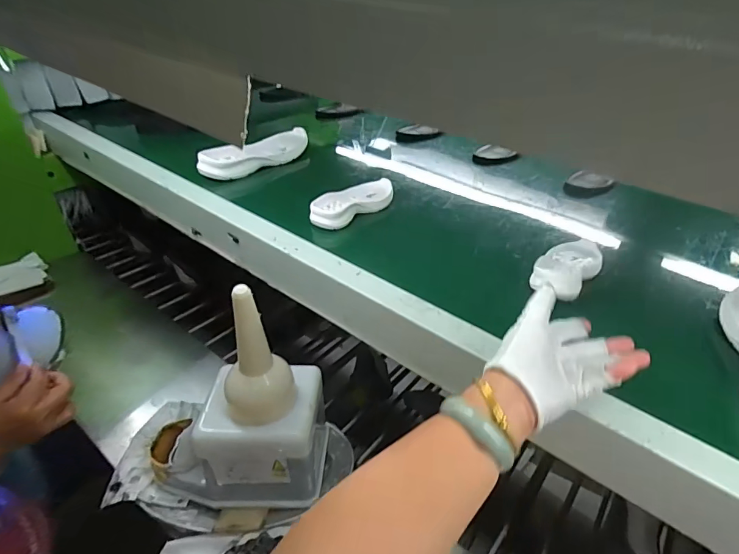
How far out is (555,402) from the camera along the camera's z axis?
33.8cm

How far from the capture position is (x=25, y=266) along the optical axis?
122.0cm

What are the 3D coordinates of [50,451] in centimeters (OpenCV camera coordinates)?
(-82.7, 45.9, 124.2)

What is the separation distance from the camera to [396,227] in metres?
0.73

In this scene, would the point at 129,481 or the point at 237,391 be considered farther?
the point at 129,481

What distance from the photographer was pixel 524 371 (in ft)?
1.08

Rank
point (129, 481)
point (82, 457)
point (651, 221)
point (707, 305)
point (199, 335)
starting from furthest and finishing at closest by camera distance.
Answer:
point (82, 457)
point (199, 335)
point (651, 221)
point (129, 481)
point (707, 305)

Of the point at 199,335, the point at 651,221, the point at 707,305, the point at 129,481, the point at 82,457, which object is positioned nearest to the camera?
the point at 707,305

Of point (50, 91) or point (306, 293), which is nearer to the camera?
point (306, 293)

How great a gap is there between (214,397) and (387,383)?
1.136 feet

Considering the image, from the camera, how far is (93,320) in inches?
51.60

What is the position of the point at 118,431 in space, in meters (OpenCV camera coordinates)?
(-0.763, 0.475, 1.436)

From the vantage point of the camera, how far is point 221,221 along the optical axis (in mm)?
729

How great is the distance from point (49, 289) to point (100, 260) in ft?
0.51

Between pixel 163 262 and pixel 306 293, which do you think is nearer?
pixel 306 293

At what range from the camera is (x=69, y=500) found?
1355 mm

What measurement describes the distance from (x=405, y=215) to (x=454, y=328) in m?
0.31

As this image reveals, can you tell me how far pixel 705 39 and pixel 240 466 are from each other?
1.01m

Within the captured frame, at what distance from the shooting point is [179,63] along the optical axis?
492mm

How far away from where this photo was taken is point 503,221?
72.5 centimetres

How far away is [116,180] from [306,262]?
64.5 centimetres

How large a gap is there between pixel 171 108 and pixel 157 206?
1.453 feet

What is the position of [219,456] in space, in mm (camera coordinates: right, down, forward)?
(-194, 237, 598)
